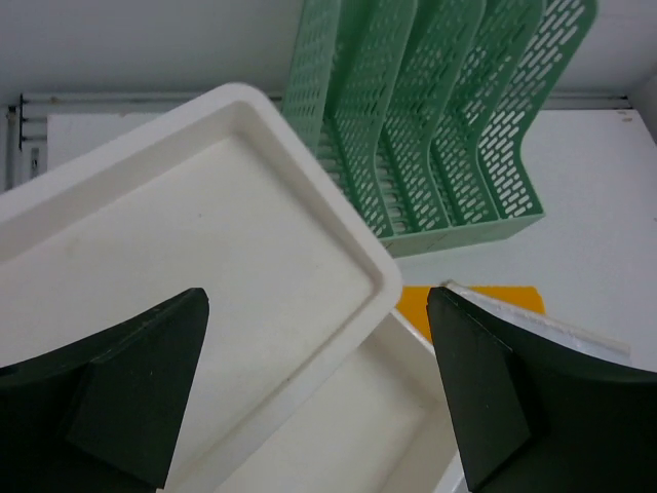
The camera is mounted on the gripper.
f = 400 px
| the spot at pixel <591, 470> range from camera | 0.061 m |
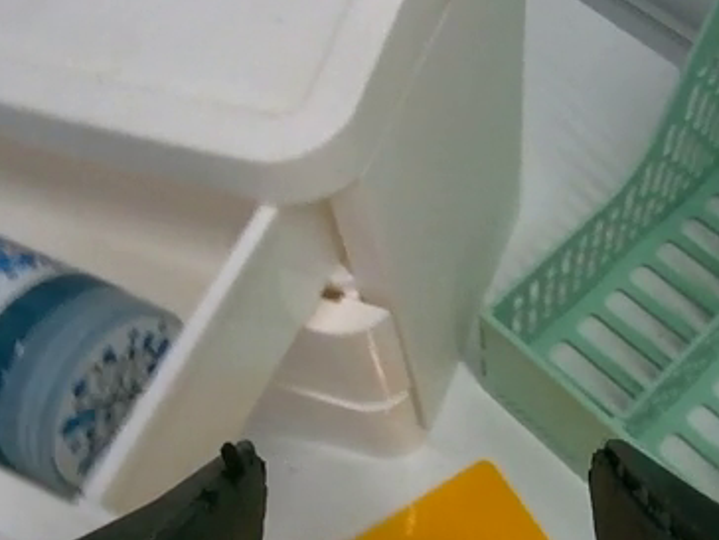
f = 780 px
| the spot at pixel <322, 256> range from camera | 0.275 m |
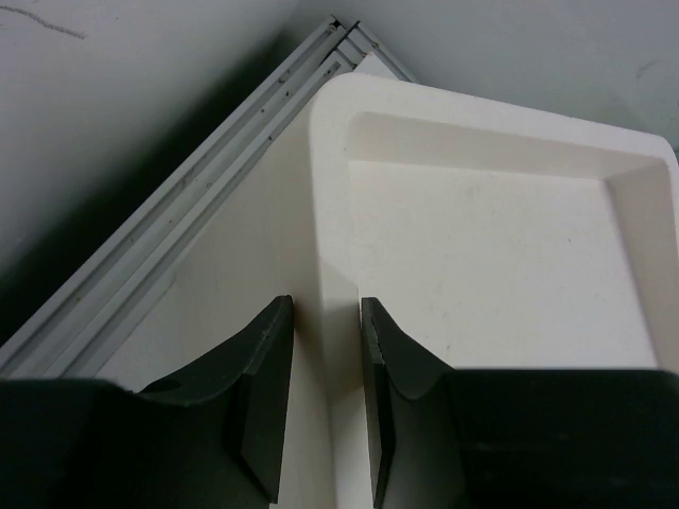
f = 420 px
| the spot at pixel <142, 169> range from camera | 0.444 m |
